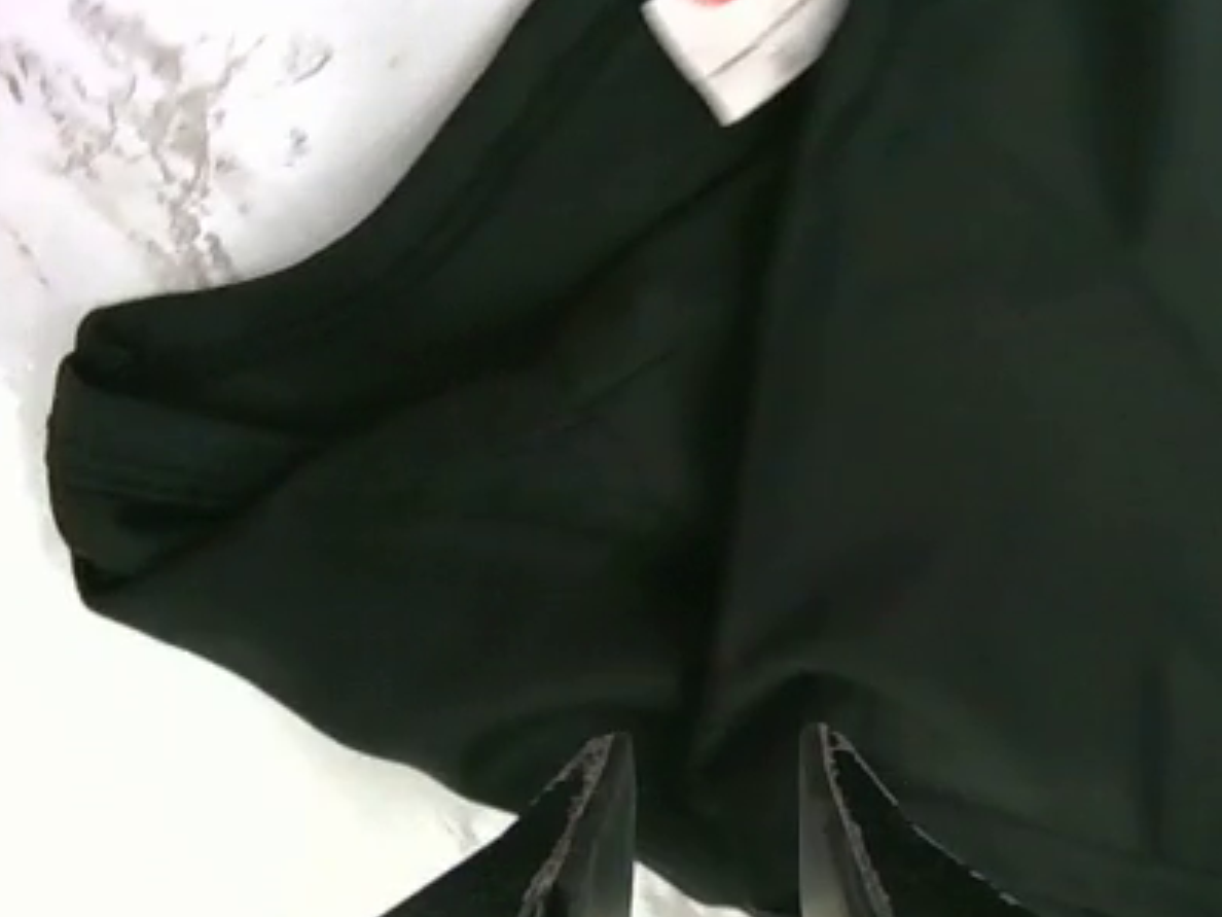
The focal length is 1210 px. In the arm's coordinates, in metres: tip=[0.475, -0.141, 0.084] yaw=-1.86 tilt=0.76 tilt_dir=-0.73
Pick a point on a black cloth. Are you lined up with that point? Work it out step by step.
Black cloth: pixel (1109, 409)
Going straight down, the gripper lands at: (584, 663)
Error right in the image ≈ 0.102 m
Error up in the image ≈ 0.040 m
Image right, in the arm's axes = (cos(yaw), sin(yaw)) = (cos(-1.86), sin(-1.86)) = (-0.285, -0.958)
Image up, in the arm's axes = (-sin(yaw), cos(yaw)) = (0.958, -0.285)
Move = error right × image right + error up × image up = 0.102 × (-0.285, -0.958) + 0.040 × (0.958, -0.285) = (0.009, -0.109) m
Target = tip + move = (0.475, -0.141) + (0.009, -0.109) = (0.484, -0.250) m
Distance to move = √(0.009² + (-0.109)²) = 0.109 m
Lined up (within 0.02 m)? 0.109 ≥ 0.02, so no
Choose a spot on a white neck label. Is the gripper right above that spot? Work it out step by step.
White neck label: pixel (751, 10)
Going straight down, the gripper lands at: (584, 663)
Error right in the image ≈ 0.031 m
Error up in the image ≈ 0.105 m
Image right, in the arm's axes = (cos(yaw), sin(yaw)) = (cos(-1.86), sin(-1.86)) = (-0.285, -0.958)
Image up, in the arm's axes = (-sin(yaw), cos(yaw)) = (0.958, -0.285)
Move = error right × image right + error up × image up = 0.031 × (-0.285, -0.958) + 0.105 × (0.958, -0.285) = (0.092, -0.060) m
Target = tip + move = (0.475, -0.141) + (0.092, -0.060) = (0.567, -0.201) m
Distance to move = √(0.092² + (-0.060)²) = 0.110 m
Lined up (within 0.02 m)? 0.110 ≥ 0.02, so no
